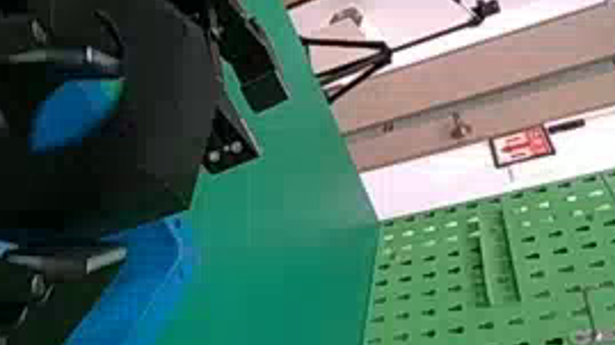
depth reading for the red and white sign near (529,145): 146 cm
